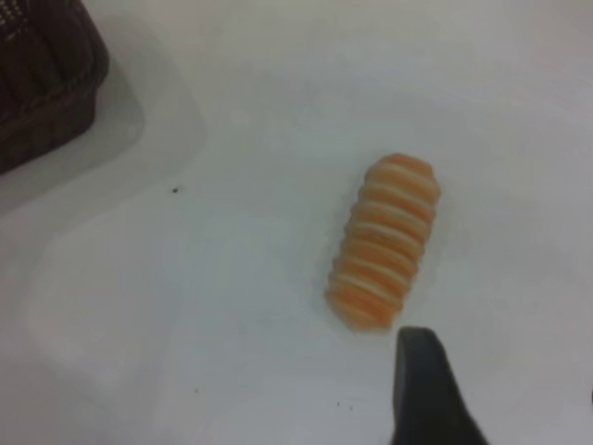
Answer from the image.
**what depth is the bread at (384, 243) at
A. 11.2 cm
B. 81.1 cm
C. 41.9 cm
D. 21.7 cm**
C

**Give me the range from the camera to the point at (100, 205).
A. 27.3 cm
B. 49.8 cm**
B

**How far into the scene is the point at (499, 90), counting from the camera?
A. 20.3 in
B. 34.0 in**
A

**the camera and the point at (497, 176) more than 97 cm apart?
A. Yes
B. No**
B

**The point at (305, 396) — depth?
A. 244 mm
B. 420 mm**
B

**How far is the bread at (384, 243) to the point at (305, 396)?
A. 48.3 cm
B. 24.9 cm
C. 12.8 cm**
C

